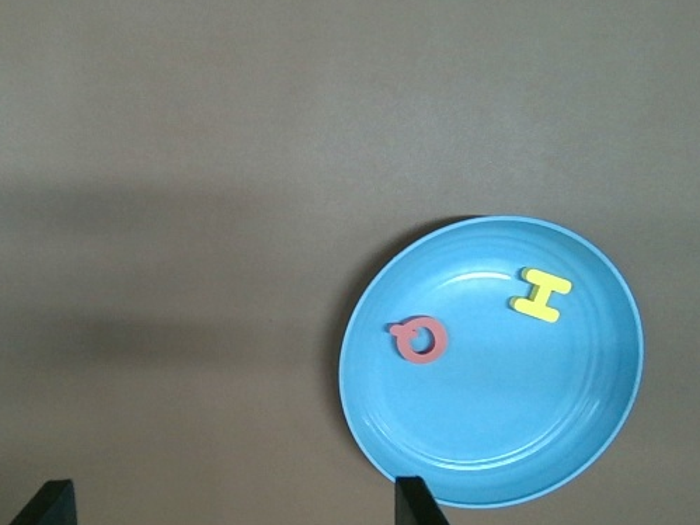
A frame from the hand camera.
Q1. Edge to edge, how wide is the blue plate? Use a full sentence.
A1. The blue plate is roughly 194 millimeters across.

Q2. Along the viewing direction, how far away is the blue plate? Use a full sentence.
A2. The camera depth at the blue plate is 373 millimeters.

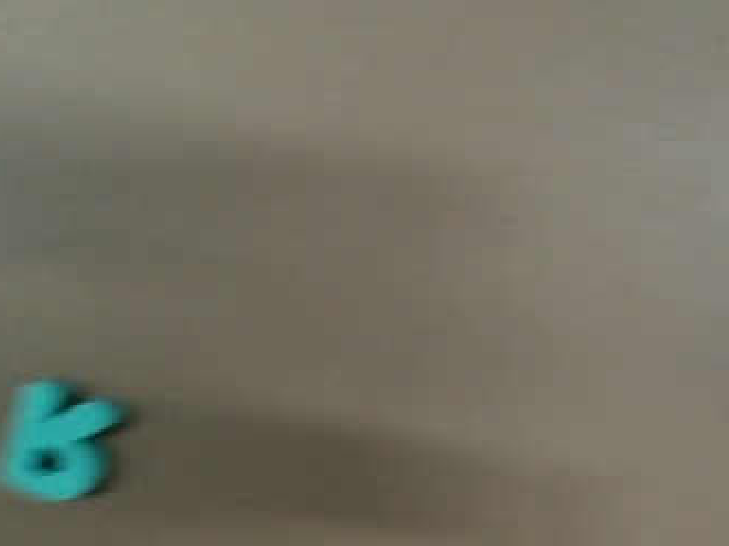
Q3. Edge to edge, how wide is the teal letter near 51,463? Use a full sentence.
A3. The teal letter near 51,463 is roughly 29 millimeters across.

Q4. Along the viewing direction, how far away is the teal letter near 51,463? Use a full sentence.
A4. The camera depth at the teal letter near 51,463 is 255 millimeters.

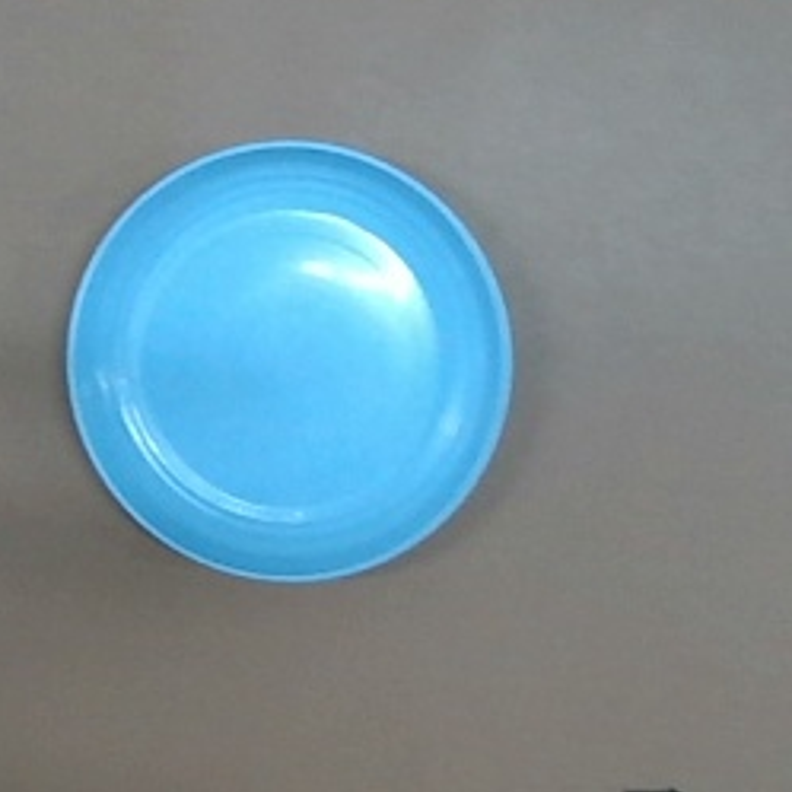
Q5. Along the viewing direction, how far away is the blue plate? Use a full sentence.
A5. The camera depth at the blue plate is 567 millimeters.

